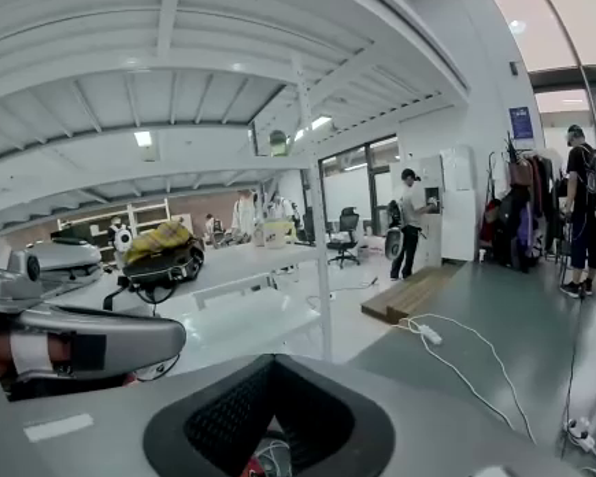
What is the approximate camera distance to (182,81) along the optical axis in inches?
28.21

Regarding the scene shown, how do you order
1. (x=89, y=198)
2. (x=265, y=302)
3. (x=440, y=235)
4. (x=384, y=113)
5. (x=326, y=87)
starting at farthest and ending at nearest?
(x=384, y=113) > (x=440, y=235) > (x=326, y=87) > (x=265, y=302) > (x=89, y=198)

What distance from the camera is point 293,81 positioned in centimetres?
87.4

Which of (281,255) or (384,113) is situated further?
(384,113)

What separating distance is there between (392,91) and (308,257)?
346.0 cm

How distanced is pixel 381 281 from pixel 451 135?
2700mm

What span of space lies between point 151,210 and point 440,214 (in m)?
6.030

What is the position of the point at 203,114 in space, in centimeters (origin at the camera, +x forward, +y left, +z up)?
(106.9, 55.0, 75.6)

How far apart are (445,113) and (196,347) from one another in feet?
14.835

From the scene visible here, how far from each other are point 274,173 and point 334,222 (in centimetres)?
473.5

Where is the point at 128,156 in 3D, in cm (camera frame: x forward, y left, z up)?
(308.7, 320.7, 162.7)

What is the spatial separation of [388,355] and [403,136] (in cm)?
393.5

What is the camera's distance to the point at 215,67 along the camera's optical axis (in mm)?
668

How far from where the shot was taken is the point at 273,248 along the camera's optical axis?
1086 mm

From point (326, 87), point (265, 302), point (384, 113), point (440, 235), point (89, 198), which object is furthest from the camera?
point (384, 113)

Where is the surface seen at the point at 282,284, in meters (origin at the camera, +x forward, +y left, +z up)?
(3.412, 0.247, -0.773)

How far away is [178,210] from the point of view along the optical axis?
4677mm

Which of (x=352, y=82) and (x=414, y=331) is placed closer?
(x=414, y=331)

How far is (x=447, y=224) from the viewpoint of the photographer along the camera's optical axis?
114.96 inches

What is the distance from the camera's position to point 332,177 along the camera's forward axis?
573.6 cm

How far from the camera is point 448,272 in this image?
2607 mm

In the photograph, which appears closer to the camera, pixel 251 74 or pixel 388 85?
pixel 251 74

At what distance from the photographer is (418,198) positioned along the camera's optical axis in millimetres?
3227
